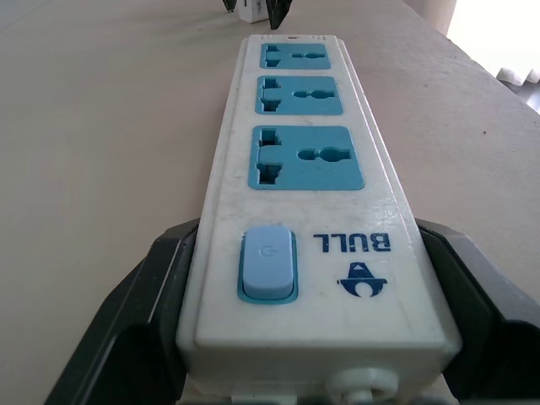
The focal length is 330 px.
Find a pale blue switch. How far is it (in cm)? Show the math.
Position in the image: (268, 263)
Edges: (242, 262), (294, 262)
Size in pixels = 294 − 242 = 52 px
Real size ≈ 1.1 cm
Depth = focal length × real size ÷ size in pixels = 330 × 1.1 ÷ 52 = 7.0 cm
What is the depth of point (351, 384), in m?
0.066
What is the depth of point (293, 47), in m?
0.176
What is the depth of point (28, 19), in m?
0.334
